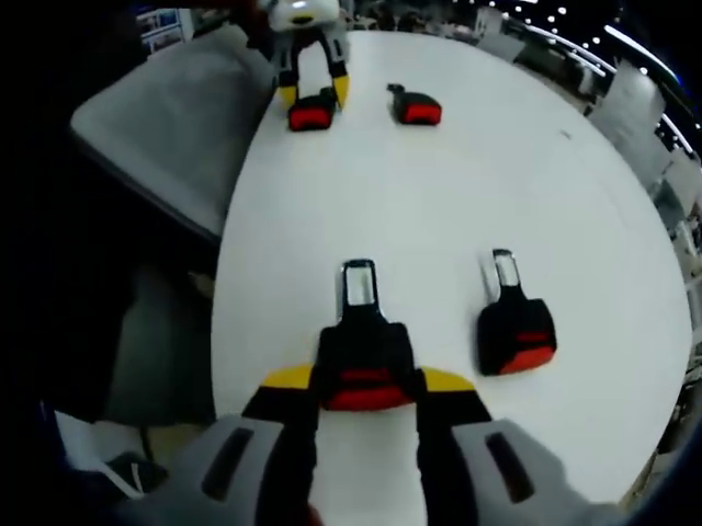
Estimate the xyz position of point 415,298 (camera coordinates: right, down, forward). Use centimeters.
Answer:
(3.6, 1.9, 14.4)

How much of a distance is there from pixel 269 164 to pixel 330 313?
16.3cm

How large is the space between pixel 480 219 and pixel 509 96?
0.487 meters

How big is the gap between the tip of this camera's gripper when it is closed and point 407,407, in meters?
0.032

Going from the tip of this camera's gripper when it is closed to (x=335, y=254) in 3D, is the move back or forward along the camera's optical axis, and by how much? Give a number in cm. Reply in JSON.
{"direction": "forward", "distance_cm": 3.3}

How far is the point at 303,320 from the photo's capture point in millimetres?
138

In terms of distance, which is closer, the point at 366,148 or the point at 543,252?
the point at 543,252

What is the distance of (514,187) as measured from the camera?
0.194 meters

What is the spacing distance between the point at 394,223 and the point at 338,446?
0.513 ft

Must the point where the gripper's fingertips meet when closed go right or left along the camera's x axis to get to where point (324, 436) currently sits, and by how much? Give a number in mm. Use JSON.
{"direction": "left", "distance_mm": 24}

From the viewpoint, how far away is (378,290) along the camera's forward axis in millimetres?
147

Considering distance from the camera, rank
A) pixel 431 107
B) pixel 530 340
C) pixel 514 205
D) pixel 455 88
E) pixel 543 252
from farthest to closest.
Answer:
pixel 455 88, pixel 431 107, pixel 514 205, pixel 543 252, pixel 530 340

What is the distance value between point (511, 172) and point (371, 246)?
0.195 m

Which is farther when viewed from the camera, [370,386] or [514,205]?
[514,205]

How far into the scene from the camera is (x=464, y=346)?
0.426 ft

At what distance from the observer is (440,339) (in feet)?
0.436

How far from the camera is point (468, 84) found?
0.349 metres

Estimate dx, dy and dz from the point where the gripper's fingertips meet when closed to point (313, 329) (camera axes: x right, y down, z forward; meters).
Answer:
(-0.031, -0.025, 0.010)

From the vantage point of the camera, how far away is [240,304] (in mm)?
142

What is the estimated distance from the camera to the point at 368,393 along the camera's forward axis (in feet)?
0.323

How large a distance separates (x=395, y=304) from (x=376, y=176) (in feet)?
0.374

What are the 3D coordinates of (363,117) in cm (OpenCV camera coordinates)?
(0.6, -18.7, 24.3)

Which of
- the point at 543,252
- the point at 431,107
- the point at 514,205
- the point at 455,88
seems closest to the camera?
the point at 543,252

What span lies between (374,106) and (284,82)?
0.409 feet

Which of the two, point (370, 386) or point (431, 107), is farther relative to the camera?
point (431, 107)

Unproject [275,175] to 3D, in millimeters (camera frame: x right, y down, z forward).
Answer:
(-77, -87, 195)

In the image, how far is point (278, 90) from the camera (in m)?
0.311
